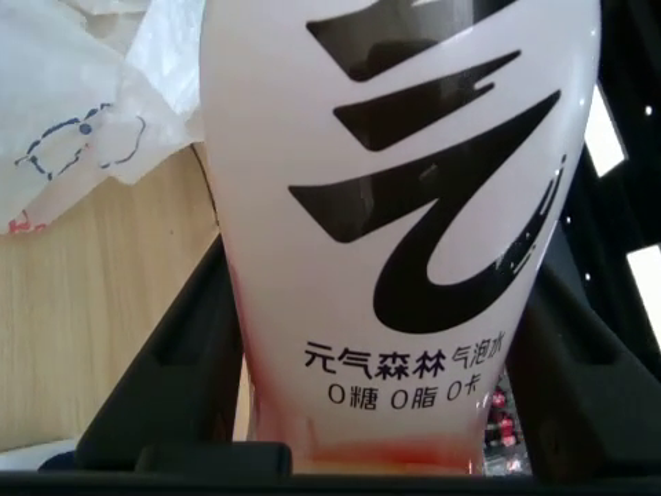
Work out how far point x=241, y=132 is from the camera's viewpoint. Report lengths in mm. 64 millimeters.
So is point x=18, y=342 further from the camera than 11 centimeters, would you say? Yes.
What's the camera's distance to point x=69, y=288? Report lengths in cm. 25.3 centimeters.
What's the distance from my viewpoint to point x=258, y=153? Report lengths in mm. 64 millimeters.
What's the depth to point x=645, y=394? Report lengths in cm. 7.2 centimeters.
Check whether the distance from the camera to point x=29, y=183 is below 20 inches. Yes.
